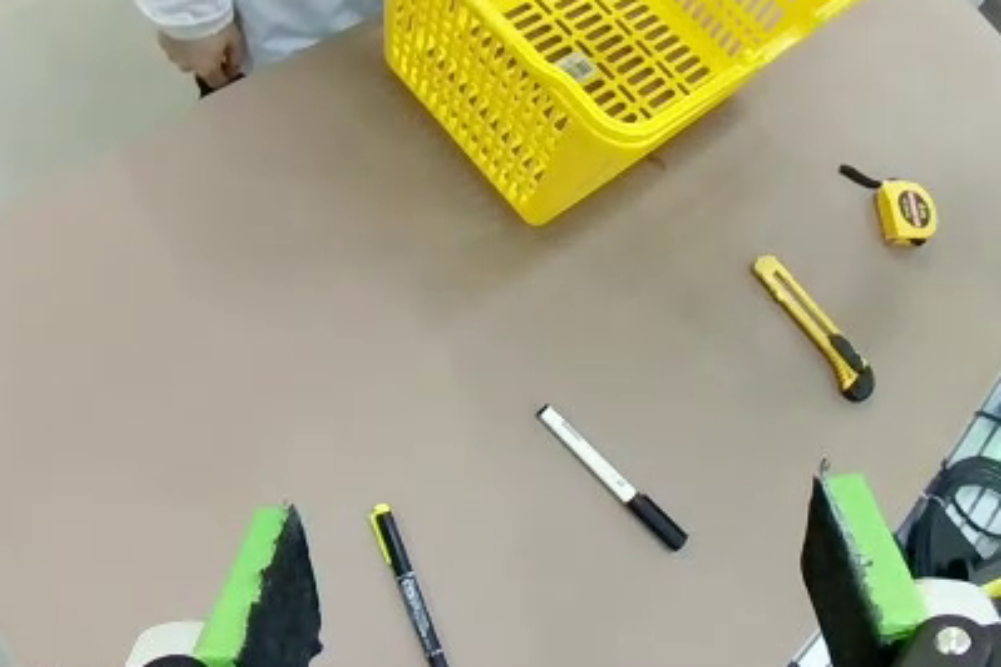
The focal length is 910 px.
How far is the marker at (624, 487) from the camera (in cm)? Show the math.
Real span ~ 13.7 cm
Edges: (543, 406), (682, 545)
Span in pixels = sqrt((682 - 543)**2 + (545 - 406)**2) = 197 px
Distance = focal length * real span / span in pixels = 910 * 13.7 / 197 = 63.3 cm
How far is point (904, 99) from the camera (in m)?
0.885
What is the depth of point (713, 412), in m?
0.653
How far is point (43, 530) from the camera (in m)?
0.493
